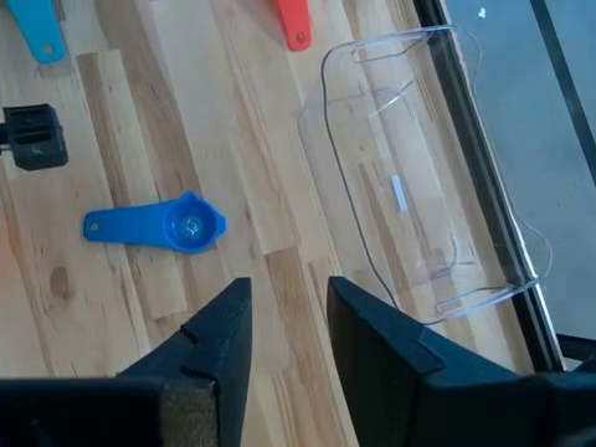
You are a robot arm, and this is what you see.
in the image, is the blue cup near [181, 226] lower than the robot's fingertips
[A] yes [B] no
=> [B]
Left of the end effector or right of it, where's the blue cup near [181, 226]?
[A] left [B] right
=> [A]
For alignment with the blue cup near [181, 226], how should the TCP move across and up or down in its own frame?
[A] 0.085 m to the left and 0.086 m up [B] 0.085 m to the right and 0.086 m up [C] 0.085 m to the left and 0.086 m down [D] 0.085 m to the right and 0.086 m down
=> [C]
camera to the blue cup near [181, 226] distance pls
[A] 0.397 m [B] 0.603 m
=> [A]
